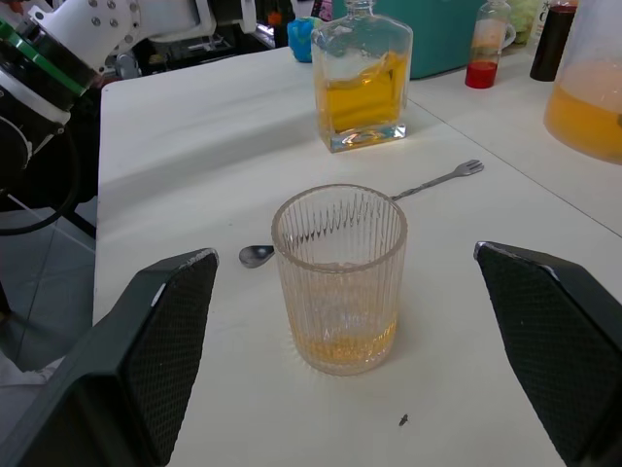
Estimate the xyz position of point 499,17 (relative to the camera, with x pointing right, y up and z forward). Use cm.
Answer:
(23.9, 26.8, 47.4)

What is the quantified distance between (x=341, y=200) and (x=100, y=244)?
229mm

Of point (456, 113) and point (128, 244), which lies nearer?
point (128, 244)

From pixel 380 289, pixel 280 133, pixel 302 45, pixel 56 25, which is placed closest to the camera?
pixel 380 289

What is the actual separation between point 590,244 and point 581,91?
0.18m

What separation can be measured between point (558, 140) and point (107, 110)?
58.2 cm

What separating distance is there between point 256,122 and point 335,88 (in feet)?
0.46

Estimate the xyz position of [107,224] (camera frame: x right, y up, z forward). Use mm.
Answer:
(-187, 6, 351)

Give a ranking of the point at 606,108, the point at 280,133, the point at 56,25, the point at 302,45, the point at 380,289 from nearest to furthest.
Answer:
the point at 380,289 → the point at 56,25 → the point at 606,108 → the point at 280,133 → the point at 302,45

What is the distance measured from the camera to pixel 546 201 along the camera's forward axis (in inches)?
13.21

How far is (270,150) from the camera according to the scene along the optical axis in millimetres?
434

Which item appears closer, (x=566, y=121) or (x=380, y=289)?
(x=380, y=289)

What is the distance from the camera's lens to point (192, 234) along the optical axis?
0.33 m

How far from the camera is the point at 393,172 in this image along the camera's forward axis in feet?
1.26

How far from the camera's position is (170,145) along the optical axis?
0.46 m

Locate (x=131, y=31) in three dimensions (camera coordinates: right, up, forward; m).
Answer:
(-0.141, 0.158, 0.300)

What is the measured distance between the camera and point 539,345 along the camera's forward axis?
0.251ft

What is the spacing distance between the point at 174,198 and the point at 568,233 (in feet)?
1.15

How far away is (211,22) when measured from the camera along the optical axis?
1.067ft

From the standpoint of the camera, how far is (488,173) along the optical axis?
0.37 m

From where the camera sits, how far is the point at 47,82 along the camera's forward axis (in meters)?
0.28

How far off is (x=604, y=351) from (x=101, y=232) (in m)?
0.37

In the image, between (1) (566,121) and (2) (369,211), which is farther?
(1) (566,121)
